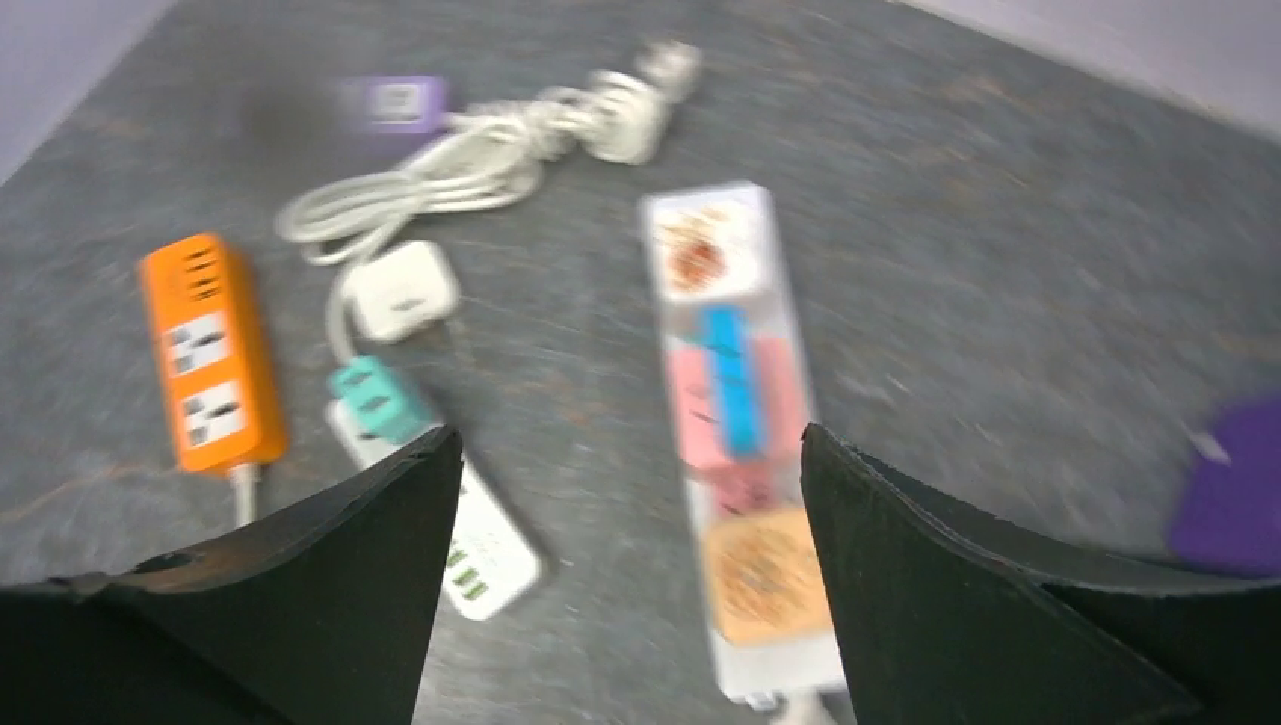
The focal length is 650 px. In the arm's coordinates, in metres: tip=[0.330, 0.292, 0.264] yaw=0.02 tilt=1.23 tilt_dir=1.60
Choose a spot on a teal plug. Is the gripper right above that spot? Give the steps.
Teal plug: at (388, 408)
Where the gripper would land: (656, 536)
Error right in the picture ≈ -0.138 m
Error up in the picture ≈ 0.059 m
Picture right, in the arm's axes = (cos(yaw), sin(yaw)) = (cos(0.02), sin(0.02)) = (1.000, 0.020)
Picture up, in the arm's axes = (-sin(yaw), cos(yaw)) = (-0.020, 1.000)
Move = error right × picture right + error up × picture up = -0.138 × (1.000, 0.020) + 0.059 × (-0.020, 1.000) = (-0.139, 0.056) m
Goal = tip + move = (0.330, 0.292) + (-0.139, 0.056) = (0.191, 0.348) m
Length of the move = √((-0.139)² + 0.056²) = 0.150 m
Lined up (within 0.02 m)? 0.150 ≥ 0.02, so no
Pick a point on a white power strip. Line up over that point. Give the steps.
White power strip: at (491, 567)
Where the gripper would land: (656, 536)
Error right in the picture ≈ -0.090 m
Error up in the picture ≈ -0.019 m
Picture right, in the arm's axes = (cos(yaw), sin(yaw)) = (cos(0.02), sin(0.02)) = (1.000, 0.020)
Picture up, in the arm's axes = (-sin(yaw), cos(yaw)) = (-0.020, 1.000)
Move = error right × picture right + error up × picture up = -0.090 × (1.000, 0.020) + (-0.019) × (-0.020, 1.000) = (-0.090, -0.021) m
Goal = tip + move = (0.330, 0.292) + (-0.090, -0.021) = (0.240, 0.271) m
Length of the move = √((-0.090)² + (-0.021)²) = 0.092 m
Already lined up (within 0.02 m)? 0.092 ≥ 0.02, so no
